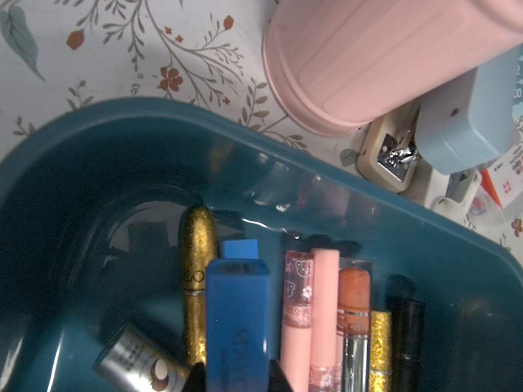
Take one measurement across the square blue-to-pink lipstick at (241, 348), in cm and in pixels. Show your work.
Physical span ~ 1.7 cm
Edges: (206, 348), (265, 348)
Span in the image = 265 - 206 = 59 px
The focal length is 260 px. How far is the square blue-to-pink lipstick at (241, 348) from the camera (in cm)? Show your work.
Distance from the camera = focal length * physical span / span in the image = 260 * 1.7 / 59 = 7.5 cm
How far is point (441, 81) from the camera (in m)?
0.12
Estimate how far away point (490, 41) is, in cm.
9.0
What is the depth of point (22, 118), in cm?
12.2
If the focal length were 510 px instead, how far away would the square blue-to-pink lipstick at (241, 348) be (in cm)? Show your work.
Distance from the camera = focal length * physical span / span in the image = 510 * 1.7 / 59 = 14.7 cm
